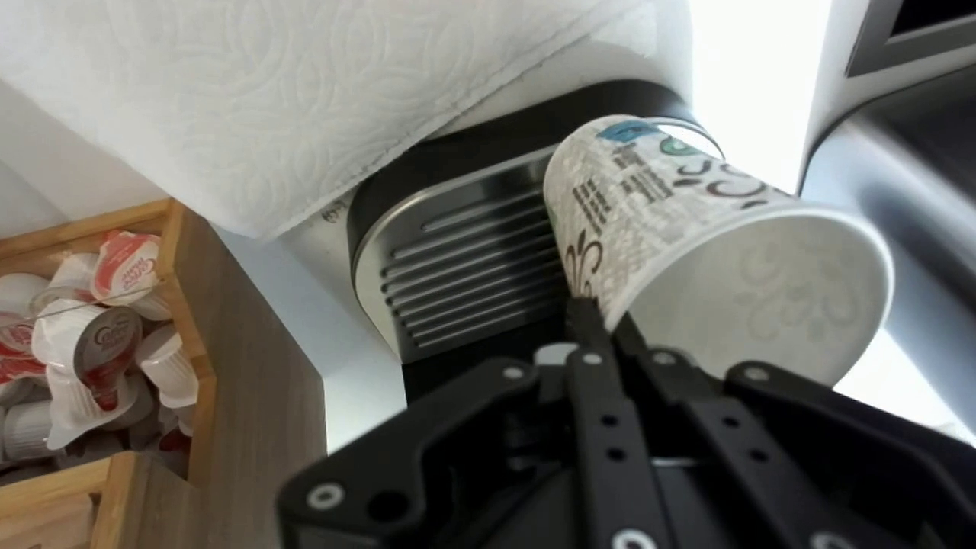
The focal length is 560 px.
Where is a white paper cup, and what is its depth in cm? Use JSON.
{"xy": [797, 302], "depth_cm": 18.4}
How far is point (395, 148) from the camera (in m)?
0.26
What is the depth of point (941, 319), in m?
0.29
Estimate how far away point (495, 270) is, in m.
0.29
